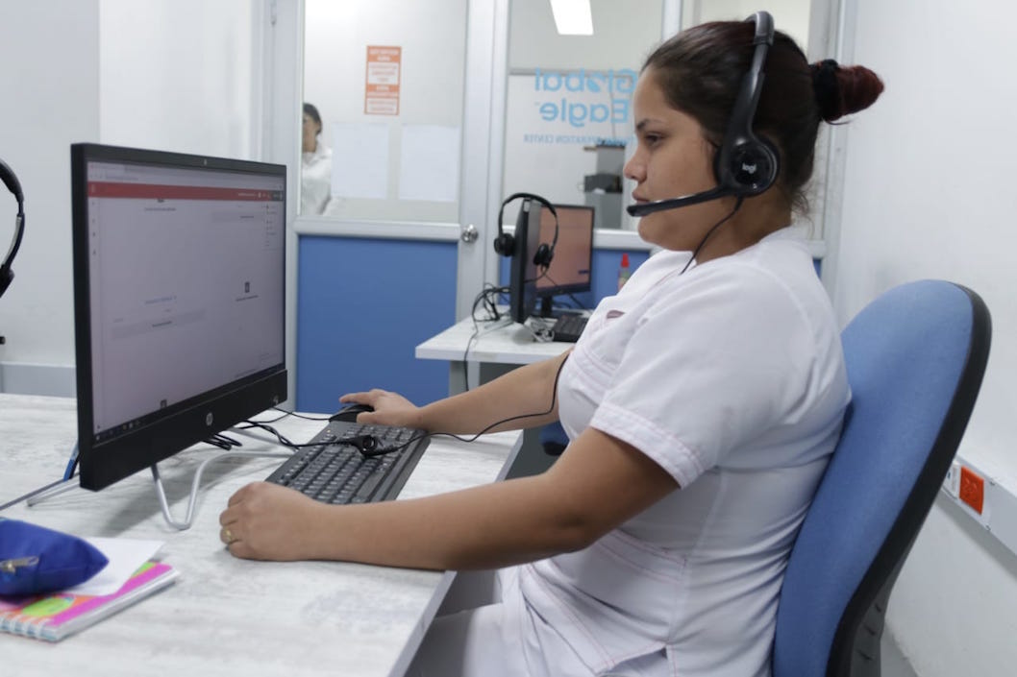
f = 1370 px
Prompt: which one closer to camera, the short sleeve of uniform at (707, 368) or the monitor stand at (159, 487)?
Response: The short sleeve of uniform.

Prompt: Tell me the width of the short sleeve of uniform at (707, 368) in the real world. I need it in feet.
Response: 0.6 ft.

